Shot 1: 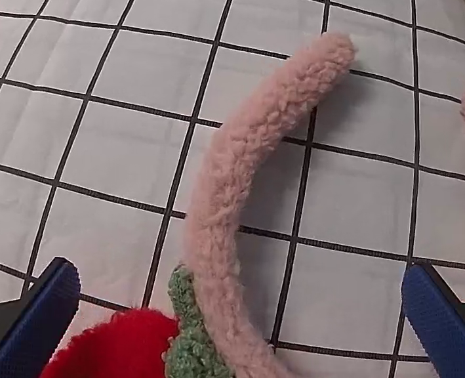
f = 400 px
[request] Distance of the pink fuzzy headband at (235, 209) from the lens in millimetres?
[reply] 124mm
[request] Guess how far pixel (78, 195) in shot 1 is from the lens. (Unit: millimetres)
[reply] 148mm
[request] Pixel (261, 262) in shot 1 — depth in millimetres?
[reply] 144mm
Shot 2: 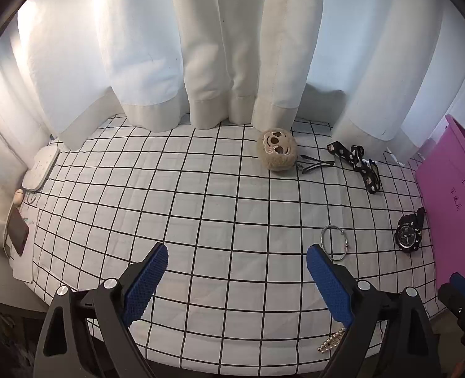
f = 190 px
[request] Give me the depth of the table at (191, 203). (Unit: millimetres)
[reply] 276mm
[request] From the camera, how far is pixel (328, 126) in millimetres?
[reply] 371mm
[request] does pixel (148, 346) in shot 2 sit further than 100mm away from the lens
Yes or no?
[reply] yes
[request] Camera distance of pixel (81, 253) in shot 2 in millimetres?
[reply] 225mm
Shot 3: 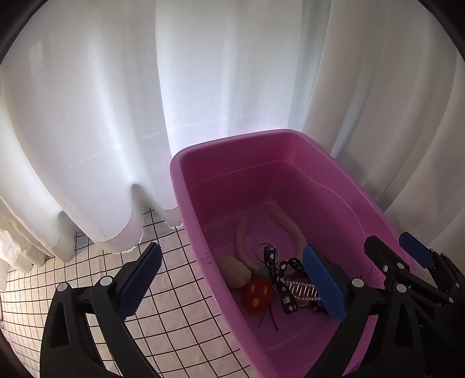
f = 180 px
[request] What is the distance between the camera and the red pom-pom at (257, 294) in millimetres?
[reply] 262mm
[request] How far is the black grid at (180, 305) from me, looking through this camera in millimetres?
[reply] 276mm
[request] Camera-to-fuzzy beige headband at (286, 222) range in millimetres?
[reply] 383mm
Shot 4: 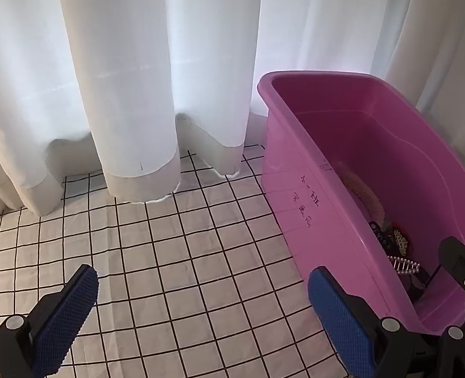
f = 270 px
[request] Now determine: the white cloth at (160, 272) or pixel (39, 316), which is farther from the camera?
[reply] the white cloth at (160, 272)
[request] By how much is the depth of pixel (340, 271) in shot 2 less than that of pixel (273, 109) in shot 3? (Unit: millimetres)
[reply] 211mm
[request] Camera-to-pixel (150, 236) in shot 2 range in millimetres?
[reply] 249mm
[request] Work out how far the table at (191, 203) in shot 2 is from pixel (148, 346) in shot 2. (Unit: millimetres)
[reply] 219mm
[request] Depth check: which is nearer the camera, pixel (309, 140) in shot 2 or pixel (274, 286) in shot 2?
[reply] pixel (274, 286) in shot 2
